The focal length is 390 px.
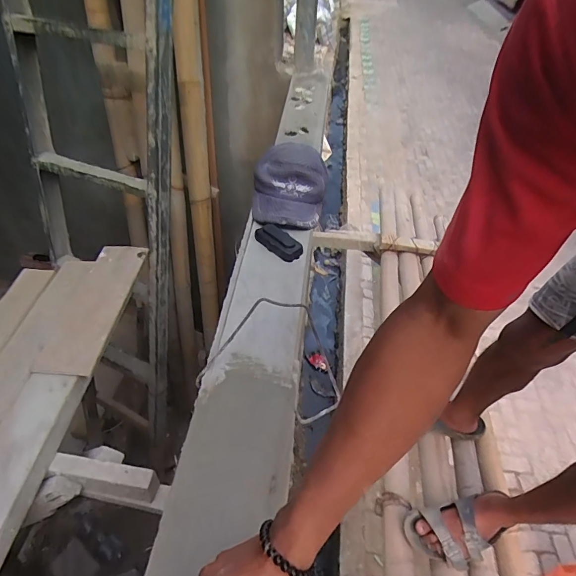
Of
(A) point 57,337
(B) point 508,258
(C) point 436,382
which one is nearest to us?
(B) point 508,258

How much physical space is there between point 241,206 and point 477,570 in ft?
4.87

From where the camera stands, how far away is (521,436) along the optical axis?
2.42 metres

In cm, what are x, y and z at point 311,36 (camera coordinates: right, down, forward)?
(8.1, -86.9, 133.9)

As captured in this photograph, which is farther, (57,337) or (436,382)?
(57,337)

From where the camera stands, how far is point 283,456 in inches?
20.68

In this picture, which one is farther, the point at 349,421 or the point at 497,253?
the point at 349,421

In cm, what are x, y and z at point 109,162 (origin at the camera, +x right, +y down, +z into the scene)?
(-84.5, -59.3, 183.7)

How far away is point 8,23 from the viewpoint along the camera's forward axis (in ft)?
3.64

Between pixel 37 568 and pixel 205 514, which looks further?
pixel 37 568

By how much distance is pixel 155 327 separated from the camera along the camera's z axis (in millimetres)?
1408

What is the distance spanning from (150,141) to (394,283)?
0.97 m

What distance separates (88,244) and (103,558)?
140.8 cm

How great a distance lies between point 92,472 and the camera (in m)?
0.84

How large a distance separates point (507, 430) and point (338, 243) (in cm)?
178.4

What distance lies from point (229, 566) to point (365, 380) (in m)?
0.20

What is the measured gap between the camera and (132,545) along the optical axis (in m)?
1.75

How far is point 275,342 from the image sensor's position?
635 millimetres

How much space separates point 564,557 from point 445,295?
8.444ft

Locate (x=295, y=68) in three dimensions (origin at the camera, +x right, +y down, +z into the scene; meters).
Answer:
(0.026, -0.782, 1.381)

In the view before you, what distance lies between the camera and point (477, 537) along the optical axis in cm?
80.8

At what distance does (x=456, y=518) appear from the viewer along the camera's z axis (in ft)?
2.79

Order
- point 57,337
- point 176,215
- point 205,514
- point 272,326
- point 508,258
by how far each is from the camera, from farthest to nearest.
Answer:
point 176,215
point 57,337
point 272,326
point 205,514
point 508,258
